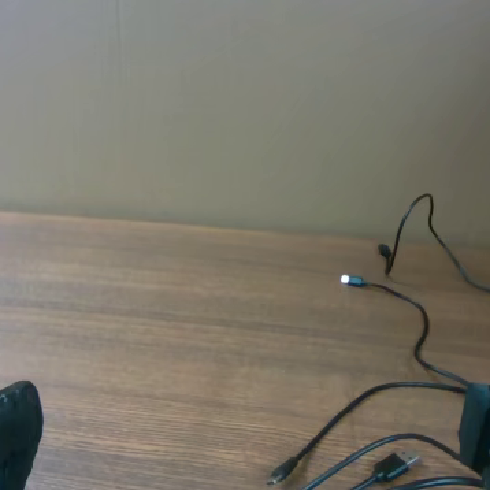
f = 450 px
> What's the fingertip-to-target distance if the target is the small plug at (282,471)? Give it in cm. No need to be exact. Digits only.
22
